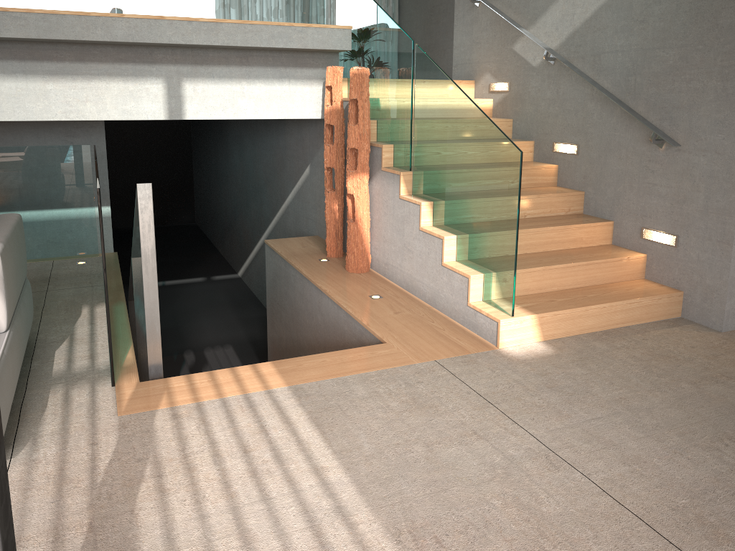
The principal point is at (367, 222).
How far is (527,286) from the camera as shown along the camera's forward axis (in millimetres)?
4006

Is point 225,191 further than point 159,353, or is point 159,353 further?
point 225,191

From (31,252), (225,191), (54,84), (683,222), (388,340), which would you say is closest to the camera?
(388,340)

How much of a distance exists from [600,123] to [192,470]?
370 cm

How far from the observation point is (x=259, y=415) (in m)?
2.83

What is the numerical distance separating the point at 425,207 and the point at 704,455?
2290 millimetres

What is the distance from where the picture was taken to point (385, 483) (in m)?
2.34

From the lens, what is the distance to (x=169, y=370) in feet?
22.3

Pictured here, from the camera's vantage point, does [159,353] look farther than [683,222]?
No

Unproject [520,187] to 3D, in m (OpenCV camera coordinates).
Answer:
(0.83, -0.19, 3.47)

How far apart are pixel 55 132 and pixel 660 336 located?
18.6 ft

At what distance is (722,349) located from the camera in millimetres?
3606

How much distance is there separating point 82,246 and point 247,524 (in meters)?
4.05

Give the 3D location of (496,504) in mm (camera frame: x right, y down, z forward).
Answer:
(451, 989, 2221)

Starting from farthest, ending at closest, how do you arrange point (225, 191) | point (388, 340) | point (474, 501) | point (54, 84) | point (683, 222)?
point (225, 191) > point (54, 84) > point (683, 222) > point (388, 340) > point (474, 501)

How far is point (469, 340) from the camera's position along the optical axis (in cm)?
372

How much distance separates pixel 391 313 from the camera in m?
4.17

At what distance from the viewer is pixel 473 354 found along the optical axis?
3.52 m

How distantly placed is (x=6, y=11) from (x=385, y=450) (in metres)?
3.85

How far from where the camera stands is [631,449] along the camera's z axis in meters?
2.58

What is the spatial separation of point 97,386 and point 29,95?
2.63m

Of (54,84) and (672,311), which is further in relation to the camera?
(54,84)

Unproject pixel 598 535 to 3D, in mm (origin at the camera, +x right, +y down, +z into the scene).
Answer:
(755, 1022, 2069)
